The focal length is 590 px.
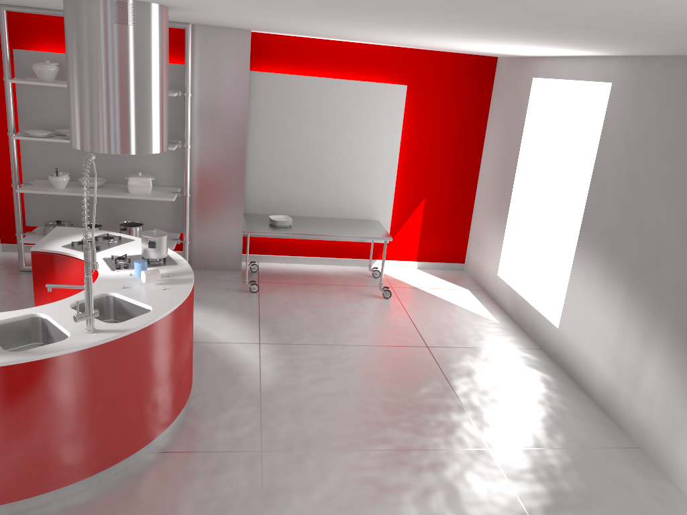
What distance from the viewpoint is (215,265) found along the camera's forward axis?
6751mm

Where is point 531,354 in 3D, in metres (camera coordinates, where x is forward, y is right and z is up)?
(5.42, 1.71, -0.88)

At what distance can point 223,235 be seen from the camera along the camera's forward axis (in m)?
6.66

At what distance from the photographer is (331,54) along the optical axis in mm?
6565

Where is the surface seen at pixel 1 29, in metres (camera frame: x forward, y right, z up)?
(5.48, -3.15, 2.10)

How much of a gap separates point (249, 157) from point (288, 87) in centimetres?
87

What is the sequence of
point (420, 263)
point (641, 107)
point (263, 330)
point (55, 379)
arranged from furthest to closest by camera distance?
1. point (420, 263)
2. point (263, 330)
3. point (641, 107)
4. point (55, 379)

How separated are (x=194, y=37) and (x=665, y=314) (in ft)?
16.1

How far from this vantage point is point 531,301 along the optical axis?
5.87 meters

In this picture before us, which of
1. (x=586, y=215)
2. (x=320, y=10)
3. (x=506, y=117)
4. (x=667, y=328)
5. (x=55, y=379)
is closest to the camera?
(x=55, y=379)

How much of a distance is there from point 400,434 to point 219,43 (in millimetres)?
4249

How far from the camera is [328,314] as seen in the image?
5870 mm

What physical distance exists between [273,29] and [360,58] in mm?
1345

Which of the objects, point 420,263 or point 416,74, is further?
point 420,263

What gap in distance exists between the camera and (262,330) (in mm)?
5388

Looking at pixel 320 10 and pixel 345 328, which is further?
pixel 345 328

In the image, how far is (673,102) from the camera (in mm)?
3951

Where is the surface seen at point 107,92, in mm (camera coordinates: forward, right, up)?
(3757, -1494, 1044)

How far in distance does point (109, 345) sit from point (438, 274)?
4893mm

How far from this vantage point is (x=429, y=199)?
286 inches

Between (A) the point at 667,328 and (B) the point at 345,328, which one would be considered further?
(B) the point at 345,328

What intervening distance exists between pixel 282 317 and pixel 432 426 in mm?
2043

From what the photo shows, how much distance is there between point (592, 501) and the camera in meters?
3.55
